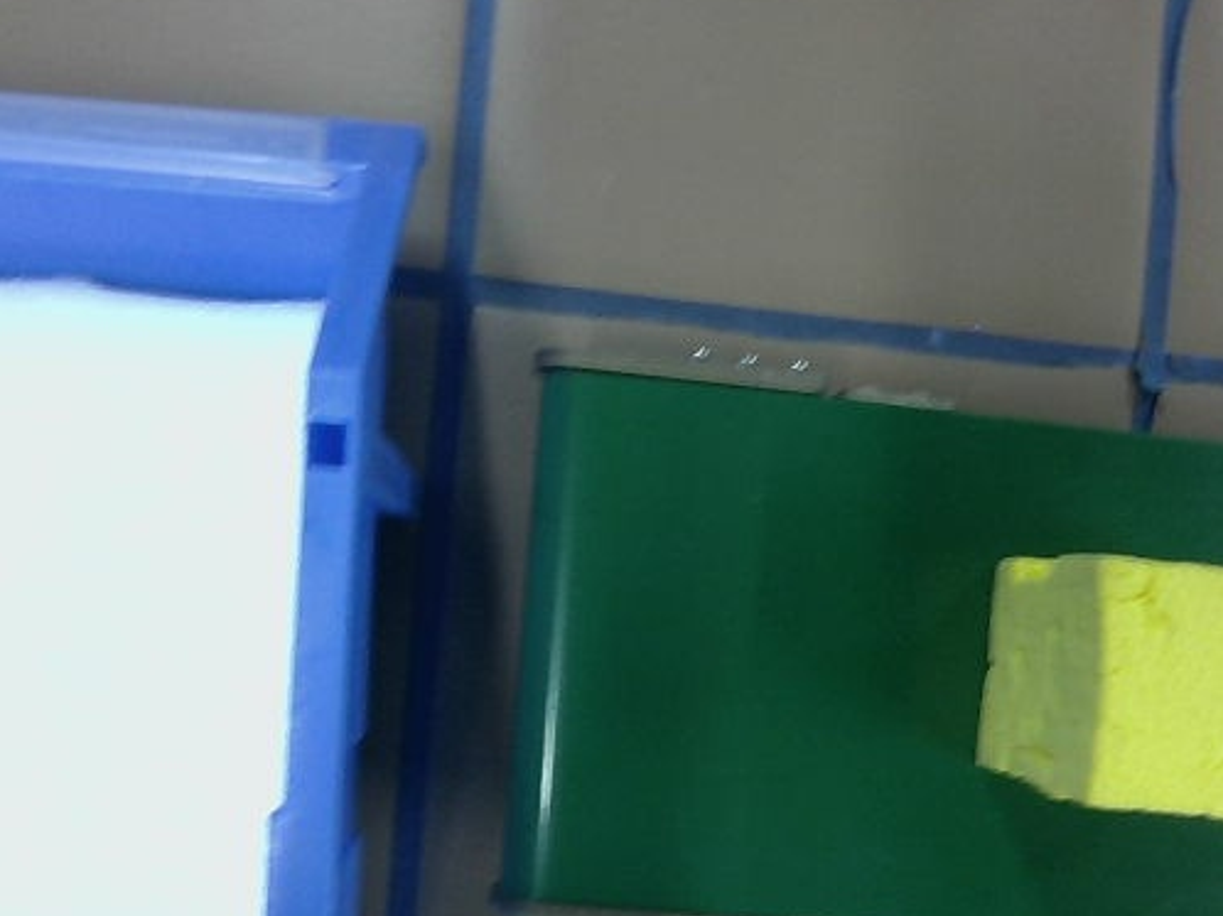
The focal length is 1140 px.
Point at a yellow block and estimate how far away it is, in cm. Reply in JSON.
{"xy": [1153, 683], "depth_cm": 26.5}
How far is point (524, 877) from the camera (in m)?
0.309
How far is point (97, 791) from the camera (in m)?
0.335
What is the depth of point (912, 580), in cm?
31.9
